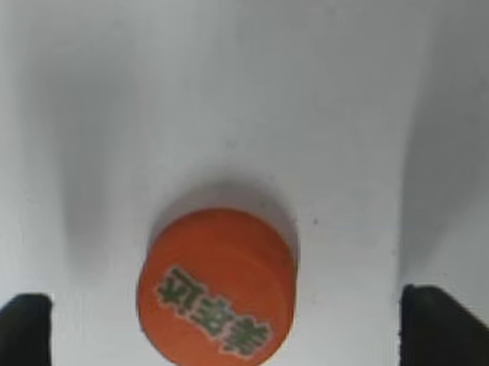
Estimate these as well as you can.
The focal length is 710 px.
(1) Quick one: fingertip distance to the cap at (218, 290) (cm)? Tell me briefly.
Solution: The cap at (218, 290) sits 1.0 cm from the gripper's fingertips.
